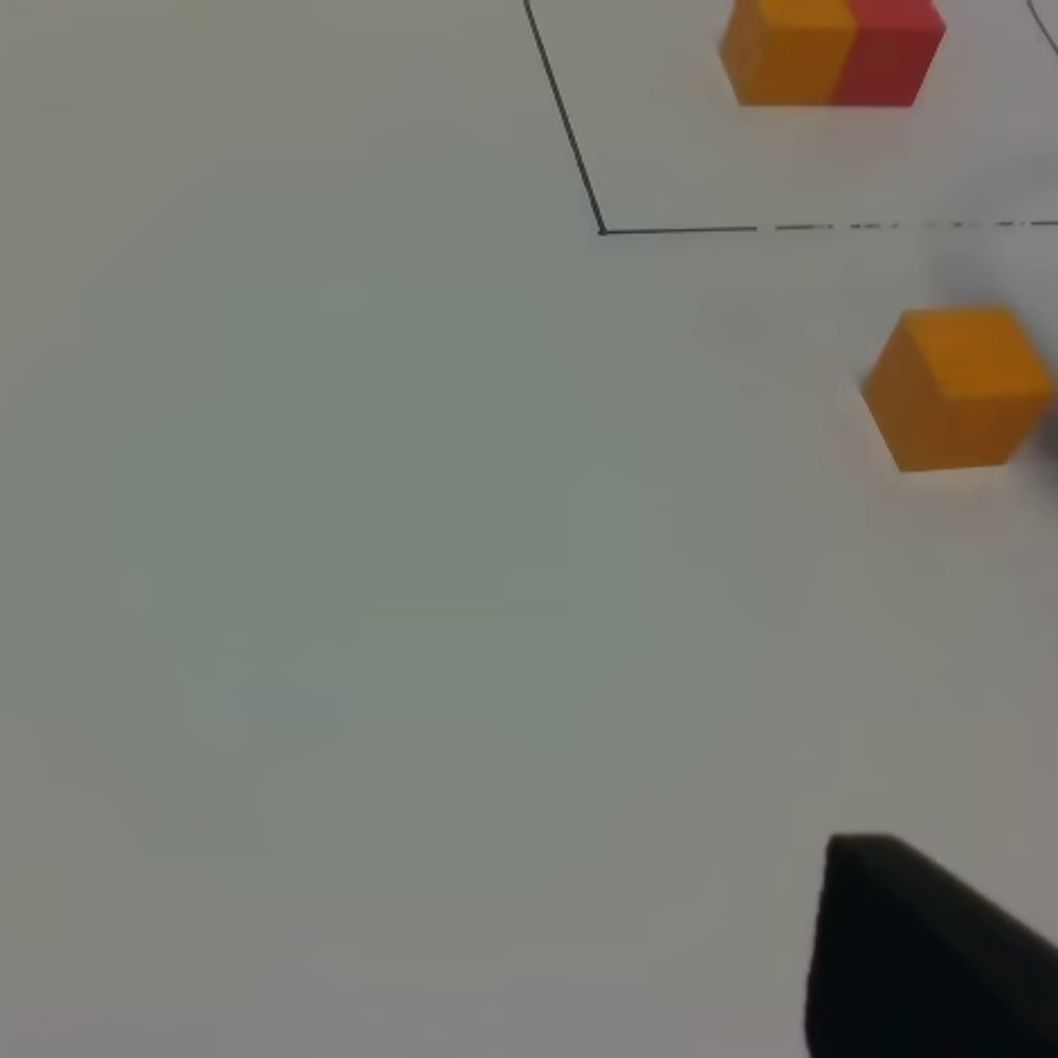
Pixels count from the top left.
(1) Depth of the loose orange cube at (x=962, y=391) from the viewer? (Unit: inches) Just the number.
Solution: 15
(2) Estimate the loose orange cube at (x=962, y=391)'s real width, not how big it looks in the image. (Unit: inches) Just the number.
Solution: 2
